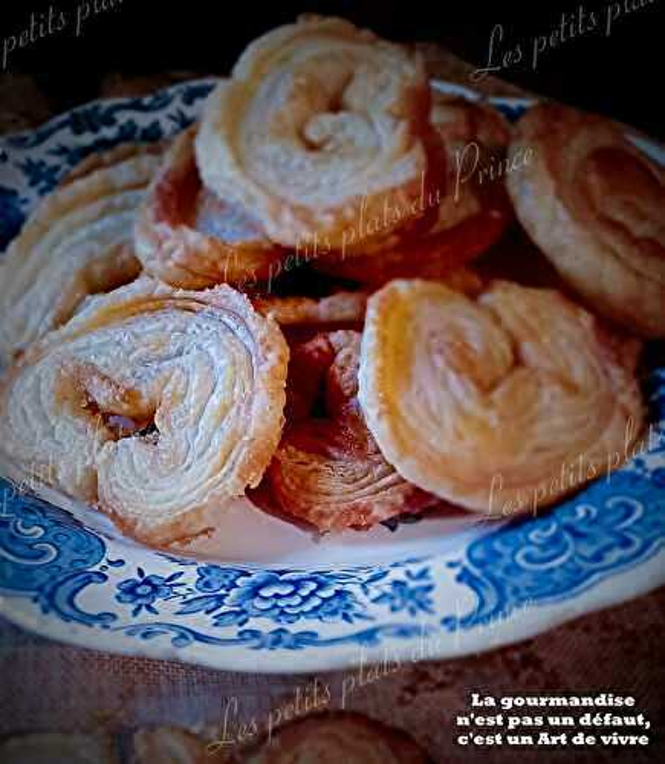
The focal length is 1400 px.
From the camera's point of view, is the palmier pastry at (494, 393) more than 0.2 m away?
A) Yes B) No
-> A) Yes
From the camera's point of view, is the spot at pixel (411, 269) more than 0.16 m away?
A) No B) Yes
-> B) Yes
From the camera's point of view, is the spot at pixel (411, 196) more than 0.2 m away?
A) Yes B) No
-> A) Yes
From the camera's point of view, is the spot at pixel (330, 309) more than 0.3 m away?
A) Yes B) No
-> A) Yes
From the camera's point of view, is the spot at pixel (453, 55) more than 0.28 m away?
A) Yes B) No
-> A) Yes
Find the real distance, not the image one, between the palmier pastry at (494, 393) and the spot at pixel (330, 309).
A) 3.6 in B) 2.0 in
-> B) 2.0 in
